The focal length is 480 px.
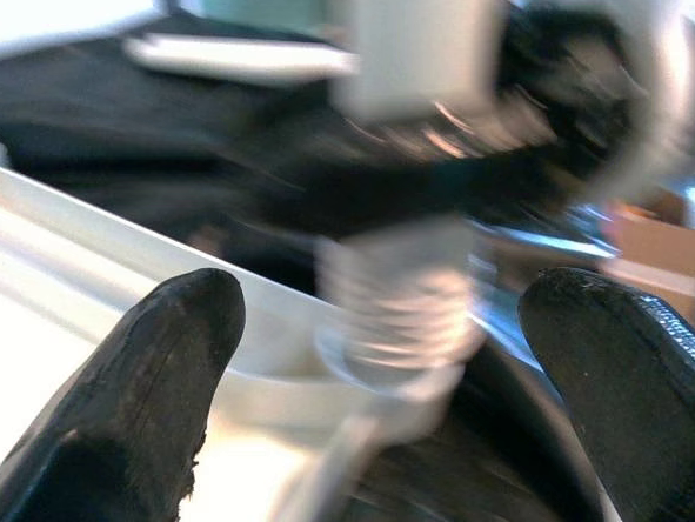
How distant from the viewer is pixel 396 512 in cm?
16.5

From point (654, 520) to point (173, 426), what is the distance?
2.64 inches

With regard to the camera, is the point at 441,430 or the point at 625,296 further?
the point at 441,430

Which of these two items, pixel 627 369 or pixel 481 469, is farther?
pixel 481 469

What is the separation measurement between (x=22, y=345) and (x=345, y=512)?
0.501 feet

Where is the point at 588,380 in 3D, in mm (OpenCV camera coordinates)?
(40, 20, 79)

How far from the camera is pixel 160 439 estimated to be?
0.065m

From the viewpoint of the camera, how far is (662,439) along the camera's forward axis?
6.3 centimetres

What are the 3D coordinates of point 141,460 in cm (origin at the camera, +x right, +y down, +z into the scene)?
(-2.6, 2.5, 6.0)

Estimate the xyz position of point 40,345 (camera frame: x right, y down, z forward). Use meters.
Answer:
(-0.131, 0.036, 0.202)

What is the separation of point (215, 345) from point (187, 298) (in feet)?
0.039

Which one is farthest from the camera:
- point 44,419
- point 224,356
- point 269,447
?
point 269,447

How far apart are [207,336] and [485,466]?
0.465 ft

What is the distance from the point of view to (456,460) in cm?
18.2

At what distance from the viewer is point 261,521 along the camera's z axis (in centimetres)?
14.7

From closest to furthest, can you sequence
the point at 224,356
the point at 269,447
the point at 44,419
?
the point at 44,419, the point at 224,356, the point at 269,447

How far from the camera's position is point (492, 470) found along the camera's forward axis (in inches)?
7.13

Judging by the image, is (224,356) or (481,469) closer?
(224,356)

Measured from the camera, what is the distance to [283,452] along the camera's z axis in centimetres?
16.3

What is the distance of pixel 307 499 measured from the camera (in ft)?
0.502

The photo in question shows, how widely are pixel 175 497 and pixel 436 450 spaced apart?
13.5cm

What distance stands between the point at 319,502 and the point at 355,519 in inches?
0.60

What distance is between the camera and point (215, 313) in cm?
8.7
